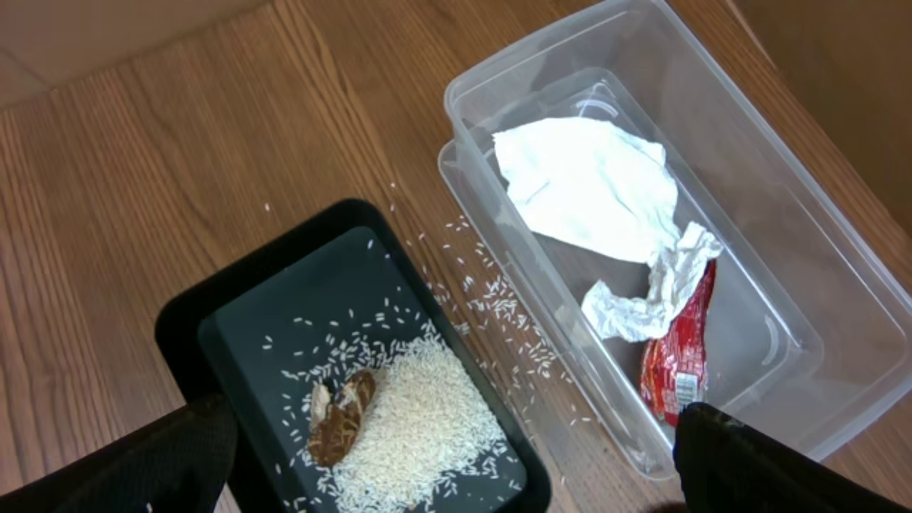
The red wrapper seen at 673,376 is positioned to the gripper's right.
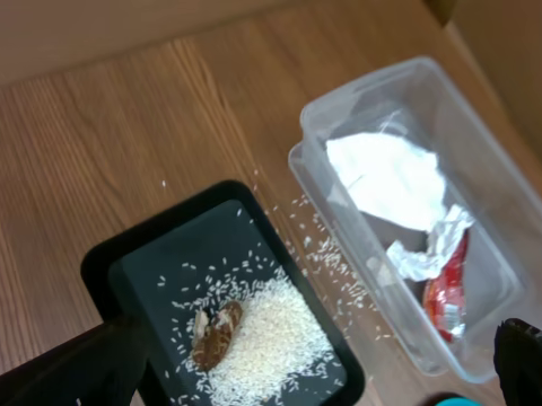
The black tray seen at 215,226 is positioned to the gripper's left.
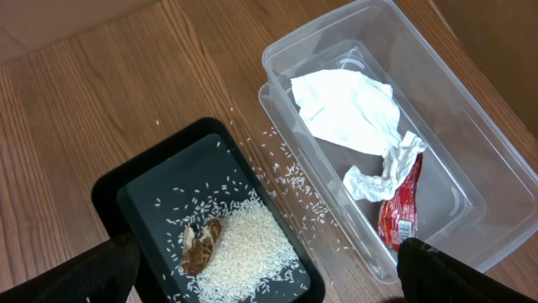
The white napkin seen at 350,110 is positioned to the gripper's right.
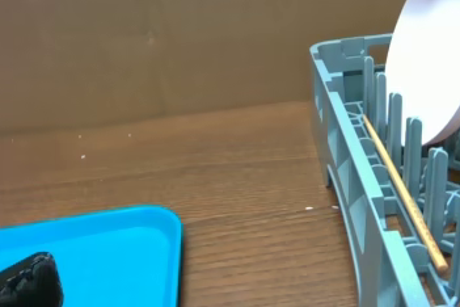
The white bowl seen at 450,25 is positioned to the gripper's right.
